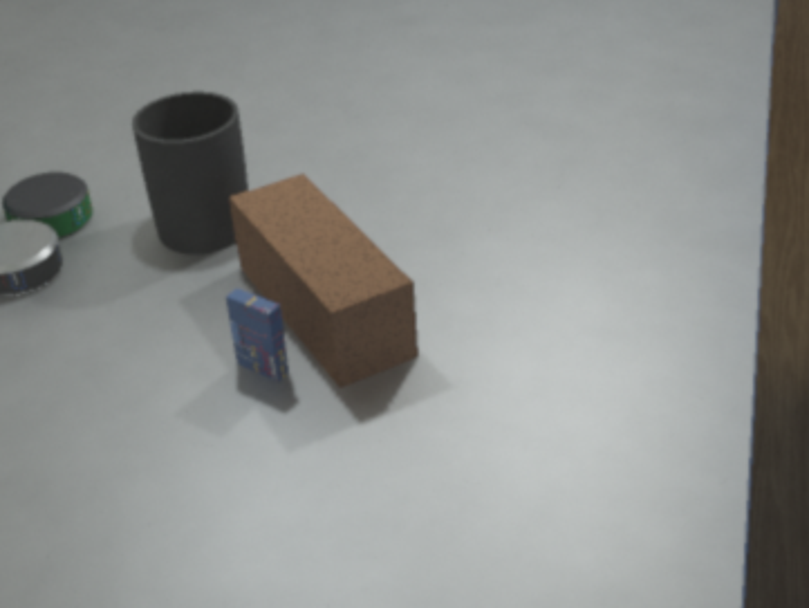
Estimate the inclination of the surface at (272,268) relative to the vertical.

roughly 1 degree

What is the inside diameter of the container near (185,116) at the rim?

roughly 0.09 metres

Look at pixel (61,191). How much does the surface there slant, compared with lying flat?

roughly 1 degree

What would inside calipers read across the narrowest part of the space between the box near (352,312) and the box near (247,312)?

roughly 0.03 metres

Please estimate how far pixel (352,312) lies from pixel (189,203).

roughly 0.25 metres

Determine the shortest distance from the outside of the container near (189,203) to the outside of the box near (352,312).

roughly 0.03 metres

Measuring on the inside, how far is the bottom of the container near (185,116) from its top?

roughly 0.12 metres

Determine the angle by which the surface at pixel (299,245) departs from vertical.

roughly 90 degrees

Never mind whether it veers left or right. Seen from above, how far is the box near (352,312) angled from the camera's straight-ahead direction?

roughly 27 degrees

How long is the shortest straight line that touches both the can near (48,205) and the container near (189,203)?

roughly 0.07 metres

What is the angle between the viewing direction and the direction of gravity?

roughly 53 degrees

